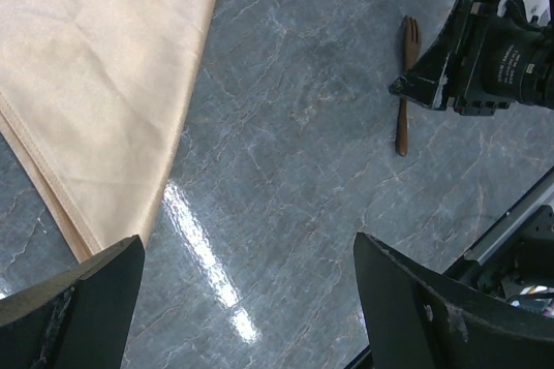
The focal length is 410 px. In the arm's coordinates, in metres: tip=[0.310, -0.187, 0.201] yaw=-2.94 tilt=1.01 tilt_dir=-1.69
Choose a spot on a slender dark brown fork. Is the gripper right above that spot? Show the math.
Slender dark brown fork: at (412, 31)
Going straight down, the gripper lands at: (142, 229)
Offset right in the image: about 0.301 m
Offset up in the image: about 0.219 m
Image right, in the arm's axes = (cos(yaw), sin(yaw)) = (cos(-2.94), sin(-2.94)) = (-0.980, -0.200)
Image up, in the arm's axes = (-sin(yaw), cos(yaw)) = (0.200, -0.980)
Move = offset right * image right + offset up * image up = 0.301 * (-0.980, -0.200) + 0.219 * (0.200, -0.980) = (-0.251, -0.275) m
Goal = tip + move = (0.310, -0.187) + (-0.251, -0.275) = (0.059, -0.462) m
Length of the move = sqrt((-0.251)^2 + (-0.275)^2) = 0.372 m
Lined up (within 0.02 m)? 0.372 >= 0.02, so no
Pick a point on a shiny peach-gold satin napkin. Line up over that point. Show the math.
Shiny peach-gold satin napkin: at (77, 38)
Going straight down, the gripper lands at: (142, 229)
Offset right in the image: about -0.052 m
Offset up in the image: about 0.142 m
Image right, in the arm's axes = (cos(yaw), sin(yaw)) = (cos(-2.94), sin(-2.94)) = (-0.980, -0.200)
Image up, in the arm's axes = (-sin(yaw), cos(yaw)) = (0.200, -0.980)
Move = offset right * image right + offset up * image up = -0.052 * (-0.980, -0.200) + 0.142 * (0.200, -0.980) = (0.079, -0.129) m
Goal = tip + move = (0.310, -0.187) + (0.079, -0.129) = (0.389, -0.316) m
Length of the move = sqrt(0.079^2 + (-0.129)^2) = 0.151 m
Lined up already (within 0.02 m)? 0.151 >= 0.02, so no
